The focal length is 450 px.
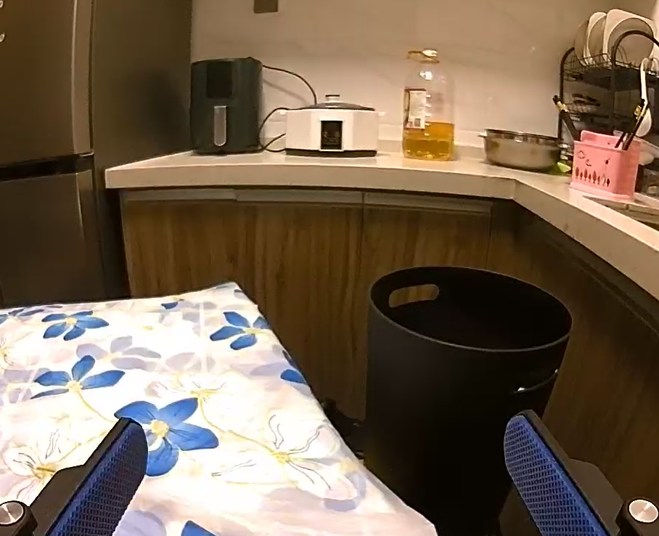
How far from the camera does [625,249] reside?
1.439ft

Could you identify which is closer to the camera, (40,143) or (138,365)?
(138,365)

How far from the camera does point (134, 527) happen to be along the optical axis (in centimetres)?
24.5

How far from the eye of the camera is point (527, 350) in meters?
0.349

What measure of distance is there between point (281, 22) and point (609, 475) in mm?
1545

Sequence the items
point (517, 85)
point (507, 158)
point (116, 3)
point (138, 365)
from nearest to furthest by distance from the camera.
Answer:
1. point (138, 365)
2. point (116, 3)
3. point (507, 158)
4. point (517, 85)

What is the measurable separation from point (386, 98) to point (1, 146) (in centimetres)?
118.7

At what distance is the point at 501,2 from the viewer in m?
1.260

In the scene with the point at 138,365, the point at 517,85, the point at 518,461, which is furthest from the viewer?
the point at 517,85

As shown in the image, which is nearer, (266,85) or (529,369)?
(529,369)

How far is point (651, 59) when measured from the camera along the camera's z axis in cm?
90.7

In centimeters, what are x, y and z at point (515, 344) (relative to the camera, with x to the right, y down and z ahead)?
(23.7, 9.5, 52.2)

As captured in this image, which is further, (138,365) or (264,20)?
(264,20)

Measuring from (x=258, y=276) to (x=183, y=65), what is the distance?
85.8cm

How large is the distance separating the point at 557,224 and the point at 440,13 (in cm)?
103.1

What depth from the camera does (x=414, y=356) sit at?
1.256ft

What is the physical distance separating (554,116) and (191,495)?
158.0 centimetres

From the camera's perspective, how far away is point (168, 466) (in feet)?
0.998

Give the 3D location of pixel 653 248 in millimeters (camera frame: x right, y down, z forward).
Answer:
(346, -28, 380)

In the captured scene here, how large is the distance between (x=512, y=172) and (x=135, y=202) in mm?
983

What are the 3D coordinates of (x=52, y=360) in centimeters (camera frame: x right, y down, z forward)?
(-31.6, 10.0, 42.5)

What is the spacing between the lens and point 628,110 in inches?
41.48

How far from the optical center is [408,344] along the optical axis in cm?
38.4
